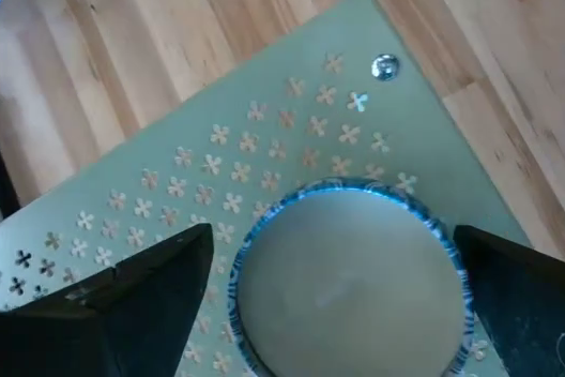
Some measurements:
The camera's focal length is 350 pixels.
Up or down, and how much, to bring the fingers in line with the low round cup located at (347,275) in the wrist camera picture?
Down by 0.3 in.
